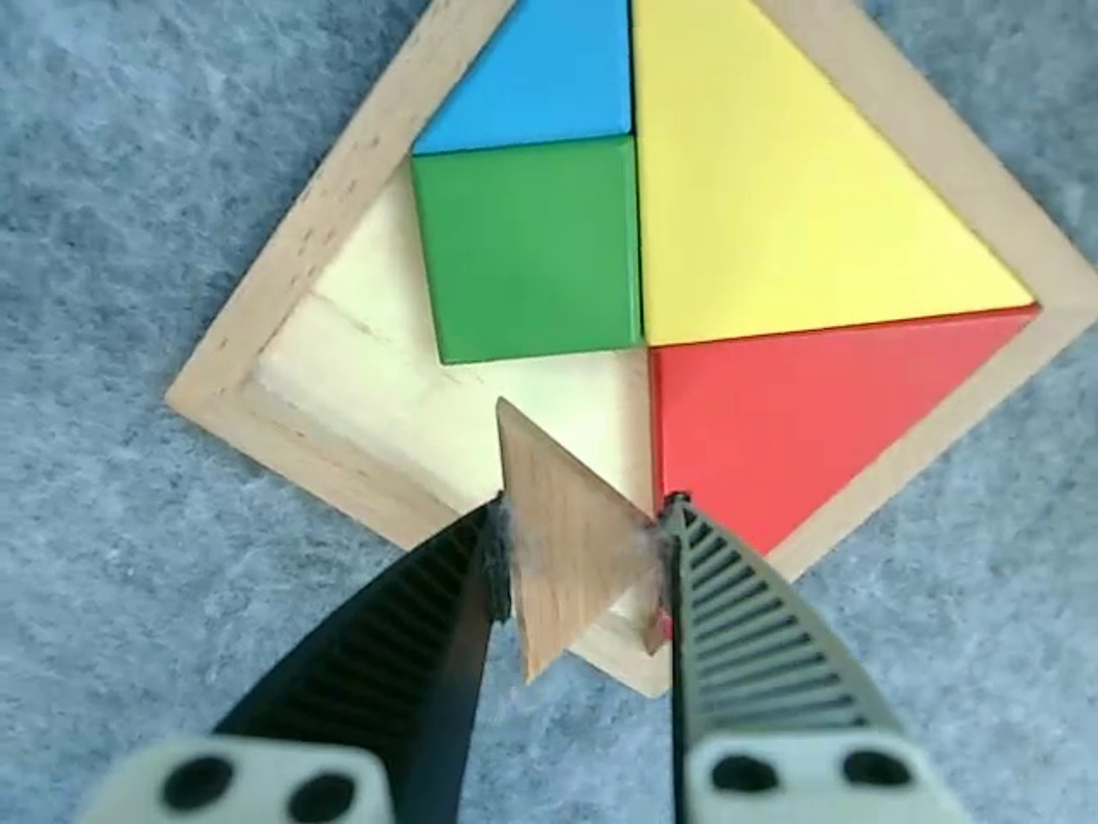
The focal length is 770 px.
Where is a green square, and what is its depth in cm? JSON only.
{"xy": [530, 251], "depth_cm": 12.8}
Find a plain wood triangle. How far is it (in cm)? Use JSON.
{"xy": [567, 551], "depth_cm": 12.0}
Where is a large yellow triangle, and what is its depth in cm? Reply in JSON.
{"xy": [791, 170], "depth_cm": 12.5}
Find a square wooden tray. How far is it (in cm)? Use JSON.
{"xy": [295, 258], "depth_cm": 12.8}
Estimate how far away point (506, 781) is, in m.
0.194
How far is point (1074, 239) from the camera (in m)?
0.142
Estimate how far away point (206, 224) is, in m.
0.133
